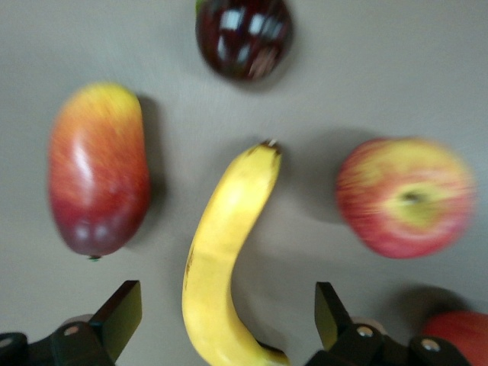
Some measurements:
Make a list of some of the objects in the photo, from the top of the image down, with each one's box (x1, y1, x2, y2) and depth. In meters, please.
1. red fruit: [196, 0, 293, 80]; 0.166 m
2. red yellow apple: [48, 83, 150, 257]; 0.185 m
3. red yellow apple: [336, 137, 476, 258]; 0.158 m
4. yellow banana: [182, 140, 290, 366]; 0.213 m
5. red yellow apple: [422, 310, 488, 366]; 0.193 m

